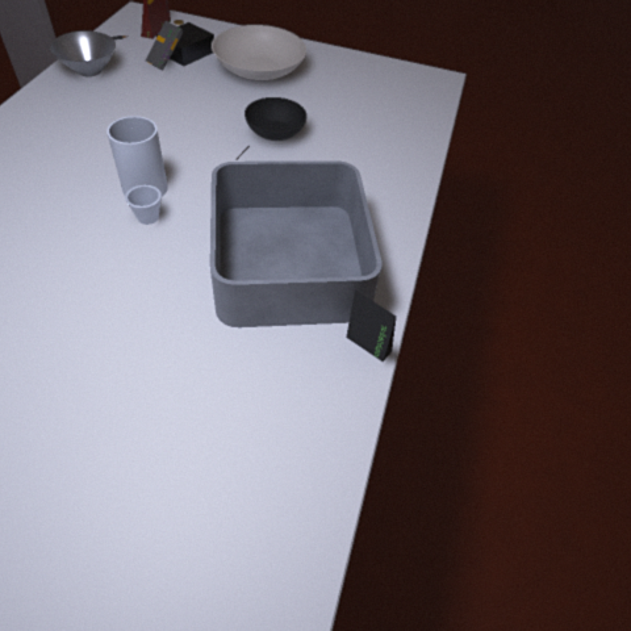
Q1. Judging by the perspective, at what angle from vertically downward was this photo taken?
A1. 38°

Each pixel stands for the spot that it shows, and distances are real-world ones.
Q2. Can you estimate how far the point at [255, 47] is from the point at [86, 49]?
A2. 34.8cm

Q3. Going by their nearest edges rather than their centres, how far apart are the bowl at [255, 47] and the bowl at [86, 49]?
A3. 18.6cm

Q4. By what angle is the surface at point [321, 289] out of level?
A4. 90°

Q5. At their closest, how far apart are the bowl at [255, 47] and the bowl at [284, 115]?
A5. 7.9cm

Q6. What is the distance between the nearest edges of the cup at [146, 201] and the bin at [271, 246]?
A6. 8.0cm

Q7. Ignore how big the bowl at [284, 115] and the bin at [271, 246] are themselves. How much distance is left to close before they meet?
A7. 15.2cm

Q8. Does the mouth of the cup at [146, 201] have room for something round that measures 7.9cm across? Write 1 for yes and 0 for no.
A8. 0

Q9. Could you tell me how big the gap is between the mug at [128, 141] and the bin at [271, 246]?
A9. 10.1cm

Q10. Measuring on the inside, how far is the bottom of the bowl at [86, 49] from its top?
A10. 4.3cm

